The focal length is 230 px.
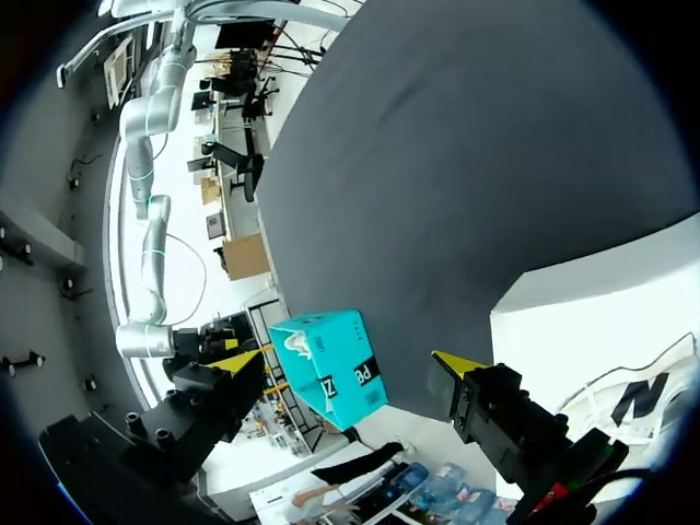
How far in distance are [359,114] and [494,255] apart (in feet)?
1.238

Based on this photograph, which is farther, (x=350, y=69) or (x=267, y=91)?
(x=267, y=91)

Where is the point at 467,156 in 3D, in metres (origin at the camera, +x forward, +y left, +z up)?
(0.266, -0.168, 0.156)

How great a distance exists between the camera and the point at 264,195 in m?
1.024

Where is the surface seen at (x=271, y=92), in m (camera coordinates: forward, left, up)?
(2.437, 1.071, 2.481)

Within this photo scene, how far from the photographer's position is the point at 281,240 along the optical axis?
92.8 centimetres

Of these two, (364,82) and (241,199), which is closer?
(364,82)

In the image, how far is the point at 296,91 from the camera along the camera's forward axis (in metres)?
2.041

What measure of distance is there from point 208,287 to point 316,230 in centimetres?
284.0

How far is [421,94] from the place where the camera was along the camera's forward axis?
284mm

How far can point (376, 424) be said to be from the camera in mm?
2251

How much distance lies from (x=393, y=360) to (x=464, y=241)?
1.084 ft

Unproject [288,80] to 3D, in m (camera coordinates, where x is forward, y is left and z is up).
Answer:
(2.142, 0.754, 2.382)

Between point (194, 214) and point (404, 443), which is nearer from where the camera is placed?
point (404, 443)

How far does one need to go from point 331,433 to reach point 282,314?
6.778 ft

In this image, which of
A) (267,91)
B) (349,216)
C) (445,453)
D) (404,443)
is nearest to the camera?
(349,216)

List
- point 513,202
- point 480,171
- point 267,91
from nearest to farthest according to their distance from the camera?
point 513,202 < point 480,171 < point 267,91

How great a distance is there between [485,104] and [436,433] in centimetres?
212.8

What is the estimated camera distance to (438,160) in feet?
1.005

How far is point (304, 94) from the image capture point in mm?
548

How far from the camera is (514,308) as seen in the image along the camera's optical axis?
145 mm

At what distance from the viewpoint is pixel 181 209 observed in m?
2.736

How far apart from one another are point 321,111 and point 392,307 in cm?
52.6
